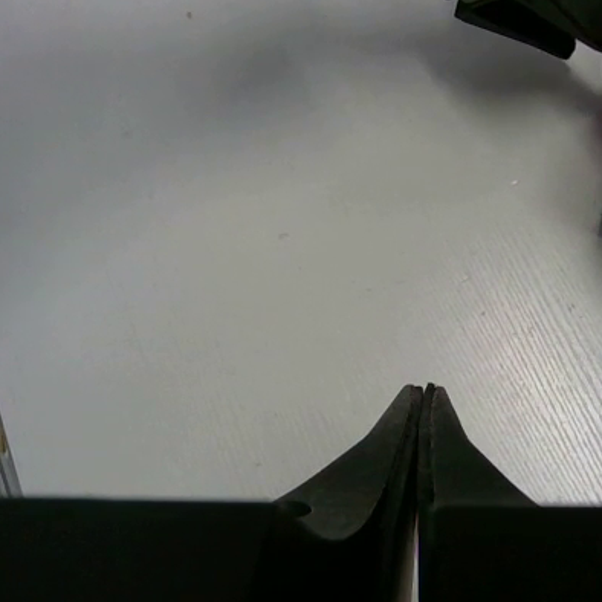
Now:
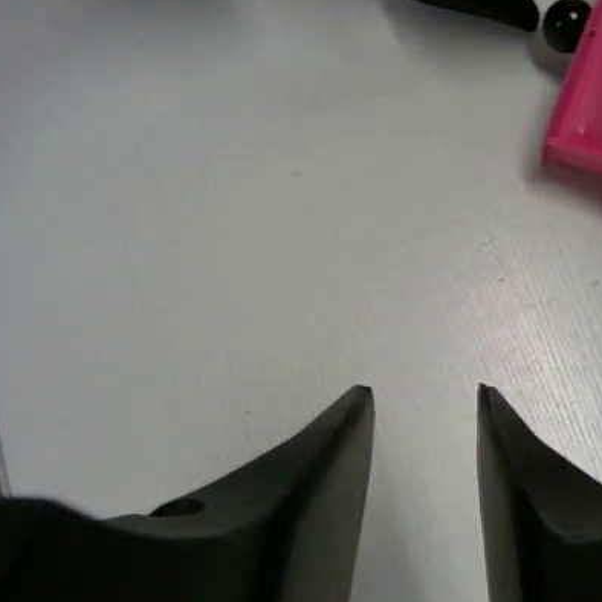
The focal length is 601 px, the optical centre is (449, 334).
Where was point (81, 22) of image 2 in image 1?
[72, 119]
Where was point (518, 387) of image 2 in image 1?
[509, 412]
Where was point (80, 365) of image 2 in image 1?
[97, 438]
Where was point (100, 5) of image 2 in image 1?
[88, 102]
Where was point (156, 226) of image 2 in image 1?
[157, 299]
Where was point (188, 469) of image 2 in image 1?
hidden
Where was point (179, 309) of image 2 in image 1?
[185, 374]
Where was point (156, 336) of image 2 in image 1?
[166, 402]
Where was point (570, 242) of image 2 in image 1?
[544, 270]
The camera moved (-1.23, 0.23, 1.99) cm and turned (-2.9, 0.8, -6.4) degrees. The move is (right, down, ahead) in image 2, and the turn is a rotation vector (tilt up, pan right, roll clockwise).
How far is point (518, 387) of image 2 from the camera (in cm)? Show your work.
Match in image 1: (509, 412)
Lens distortion: small
With the camera's turn undone = (509, 412) rotated by (2.9, -0.8, 6.4) degrees = (493, 387)
Parallax in x = 493 − 518 = -25 px
Pixels from centre = 493 − 449 = 44 px
Depth = (focal length × move right − pixels from centre × move ahead) ÷ parallax = (601 × (-1.23) − 44 × 1.99) ÷ (-25) = (-739.23 − 87.56) ÷ (-25) = -826.79 ÷ (-25) = 33.1 cm
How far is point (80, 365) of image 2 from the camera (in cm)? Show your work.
Match in image 1: (97, 438)
Lens distortion: small
With the camera's turn undone = (97, 438) rotated by (2.9, -0.8, 6.4) degrees = (80, 367)
Parallax in y = 367 − 365 = 2 px, too small to triangulate
Depth by eye ≈ 33.6 cm
